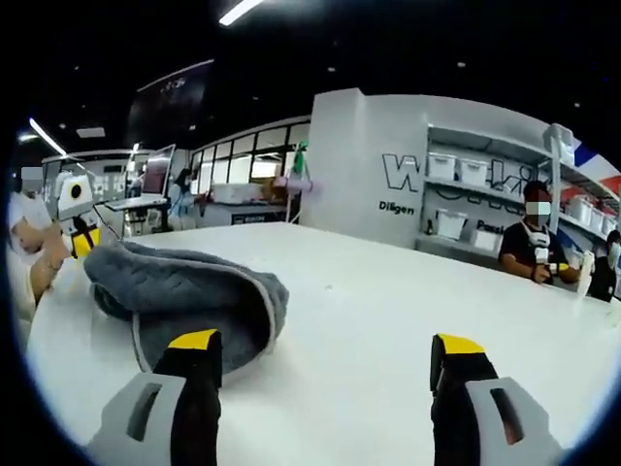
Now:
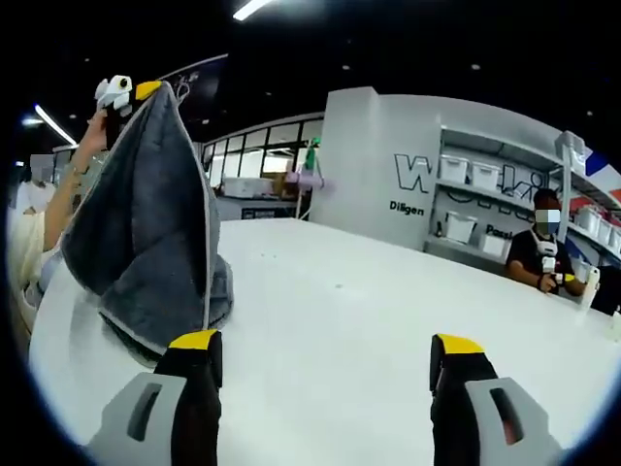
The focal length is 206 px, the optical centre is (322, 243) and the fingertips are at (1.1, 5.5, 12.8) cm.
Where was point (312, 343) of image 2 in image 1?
[307, 346]
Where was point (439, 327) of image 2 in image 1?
[434, 326]
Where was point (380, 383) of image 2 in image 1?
[377, 386]
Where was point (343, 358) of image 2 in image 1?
[338, 361]
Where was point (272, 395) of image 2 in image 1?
[272, 400]
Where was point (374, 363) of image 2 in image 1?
[369, 365]
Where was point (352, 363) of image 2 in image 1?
[348, 366]
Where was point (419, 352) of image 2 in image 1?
[416, 353]
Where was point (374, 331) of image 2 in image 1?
[368, 332]
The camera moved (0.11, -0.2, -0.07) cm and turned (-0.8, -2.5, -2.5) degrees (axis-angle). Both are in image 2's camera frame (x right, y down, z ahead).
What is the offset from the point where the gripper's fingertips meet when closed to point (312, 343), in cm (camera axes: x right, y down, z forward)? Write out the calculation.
Match in image 1: (307, 346)
Lens distortion: small
With the camera's turn undone = (307, 346) rotated by (0.8, 2.5, 2.5) degrees = (312, 342)
Parallax in y = 342 − 343 = -1 px, too small to triangulate
Depth ≈ 23.6 cm
Right of the camera ≈ -1.2 cm
Down from the camera ≈ 12.5 cm
From the fingertips = (right, down, depth) − fingertips = (-1.2, 12.5, 23.6) − (1.1, 5.5, 12.8) = (-2.3, 7.0, 10.8) cm
Between the fingers? no
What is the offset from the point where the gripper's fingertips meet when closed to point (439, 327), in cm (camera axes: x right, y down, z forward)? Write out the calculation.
Match in image 1: (434, 326)
Lens distortion: too large to triangulate
Depth ≈ 28.8 cm
Right of the camera ≈ 19.8 cm
Down from the camera ≈ 14.4 cm
From the fingertips = (right, down, depth) − fingertips = (19.8, 14.4, 28.8) − (1.1, 5.5, 12.8) = (18.7, 8.9, 16.0) cm
Between the fingers? no
